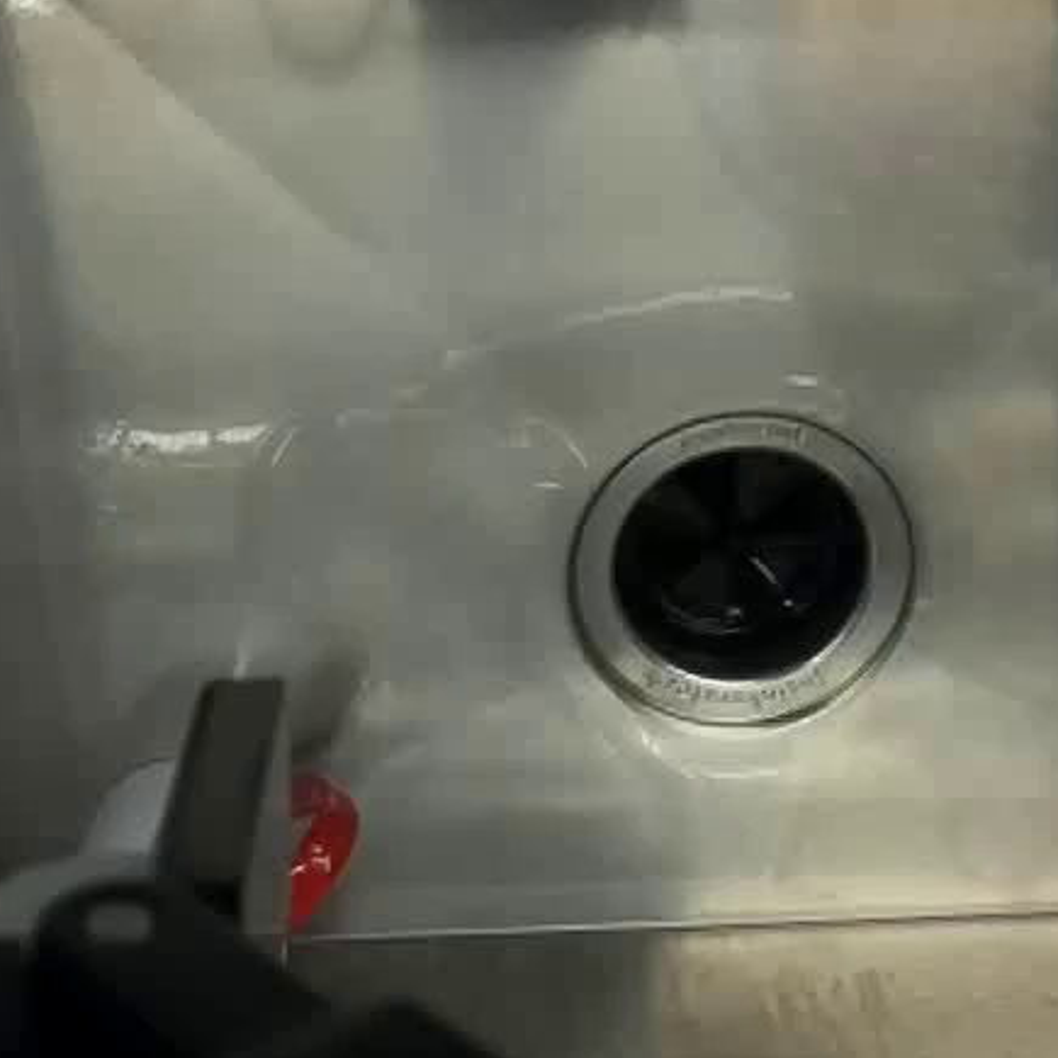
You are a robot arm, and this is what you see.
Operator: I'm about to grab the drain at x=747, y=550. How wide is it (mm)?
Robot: 116 mm
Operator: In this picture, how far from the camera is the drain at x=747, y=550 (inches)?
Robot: 24.1 in
